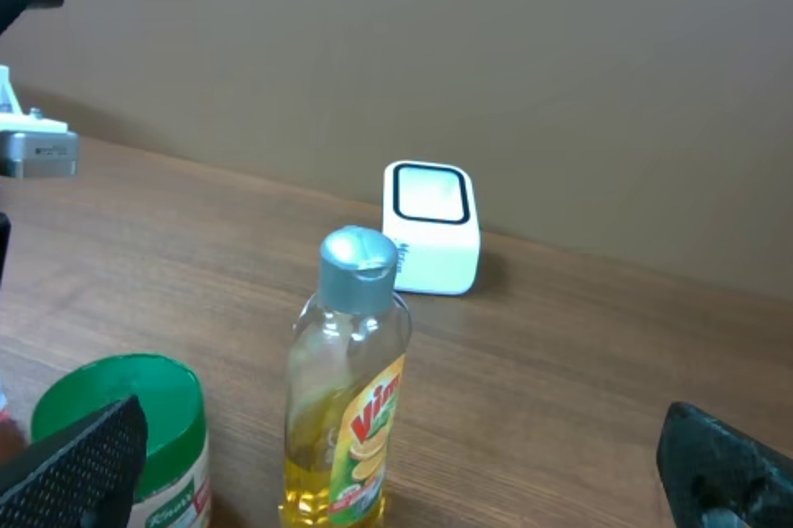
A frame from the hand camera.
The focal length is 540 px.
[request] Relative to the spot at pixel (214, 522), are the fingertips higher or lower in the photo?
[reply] Higher
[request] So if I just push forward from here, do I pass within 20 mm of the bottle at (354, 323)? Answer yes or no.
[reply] No
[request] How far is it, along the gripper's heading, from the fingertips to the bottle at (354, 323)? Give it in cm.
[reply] 10.4 cm
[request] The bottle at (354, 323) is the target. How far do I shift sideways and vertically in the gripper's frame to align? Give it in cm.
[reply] 2.0 cm left, then 4.9 cm down
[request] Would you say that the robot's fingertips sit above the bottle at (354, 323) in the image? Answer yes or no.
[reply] No
